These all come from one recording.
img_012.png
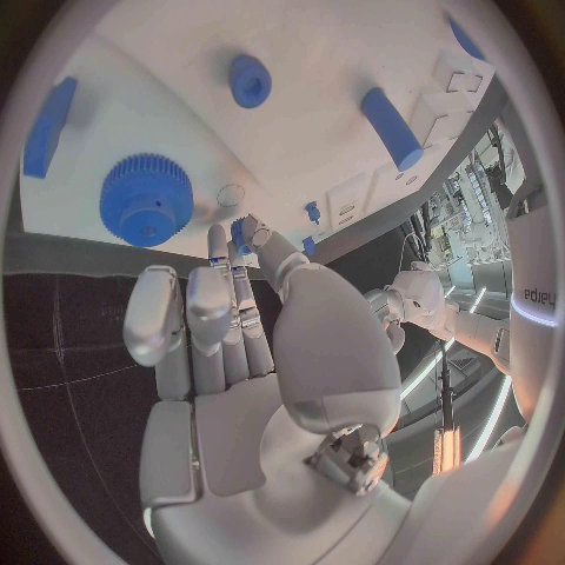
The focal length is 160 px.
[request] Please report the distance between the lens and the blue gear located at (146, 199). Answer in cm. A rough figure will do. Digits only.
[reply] 7
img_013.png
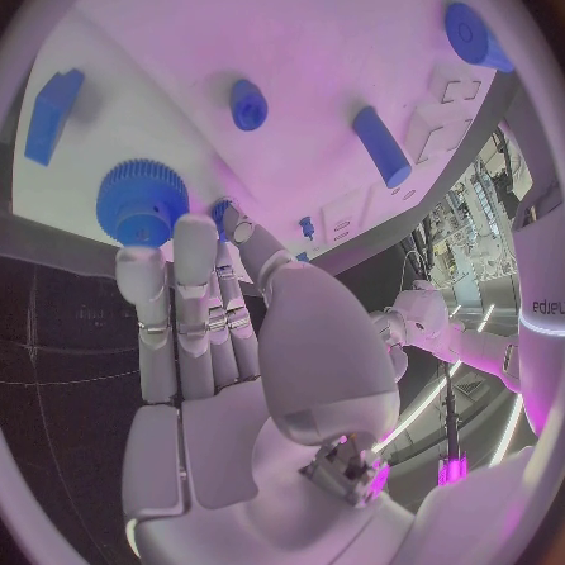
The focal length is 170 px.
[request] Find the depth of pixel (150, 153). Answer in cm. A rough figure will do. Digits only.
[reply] 7
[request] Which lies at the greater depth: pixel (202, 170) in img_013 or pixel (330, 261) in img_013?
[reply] pixel (330, 261) in img_013
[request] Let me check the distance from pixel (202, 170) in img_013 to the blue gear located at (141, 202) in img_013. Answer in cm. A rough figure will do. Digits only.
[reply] 4
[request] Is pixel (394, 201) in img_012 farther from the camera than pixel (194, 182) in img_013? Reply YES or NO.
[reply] YES
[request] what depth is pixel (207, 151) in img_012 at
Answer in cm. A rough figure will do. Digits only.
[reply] 8
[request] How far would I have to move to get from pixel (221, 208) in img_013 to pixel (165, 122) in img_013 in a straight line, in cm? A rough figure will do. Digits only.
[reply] 7
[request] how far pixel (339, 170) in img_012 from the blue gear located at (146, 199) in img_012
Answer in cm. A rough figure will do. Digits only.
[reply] 16
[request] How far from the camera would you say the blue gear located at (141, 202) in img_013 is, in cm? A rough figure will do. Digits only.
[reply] 7
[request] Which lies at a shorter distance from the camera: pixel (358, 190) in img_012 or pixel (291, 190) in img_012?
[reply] pixel (291, 190) in img_012
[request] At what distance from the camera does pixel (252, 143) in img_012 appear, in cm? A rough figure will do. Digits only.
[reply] 7
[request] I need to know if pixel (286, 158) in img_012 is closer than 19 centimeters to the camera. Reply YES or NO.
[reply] YES
